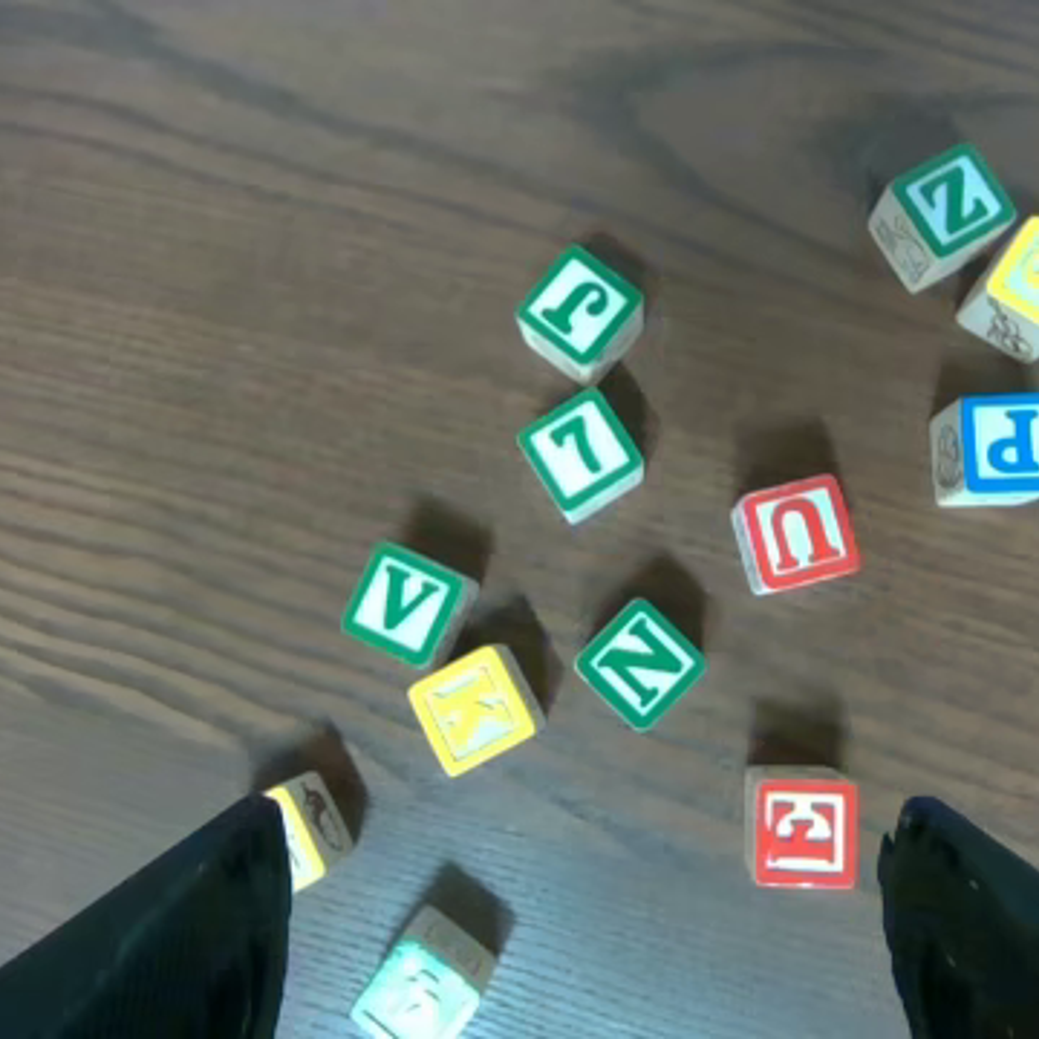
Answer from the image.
Does the yellow block at (471, 702) fit in 0.02 m of space side to side? Answer in JSON. Answer: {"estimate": false}
Say the depth of the yellow block at (471, 702). I need it in m. Roughly is fine. Answer in JSON. Answer: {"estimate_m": 0.28}
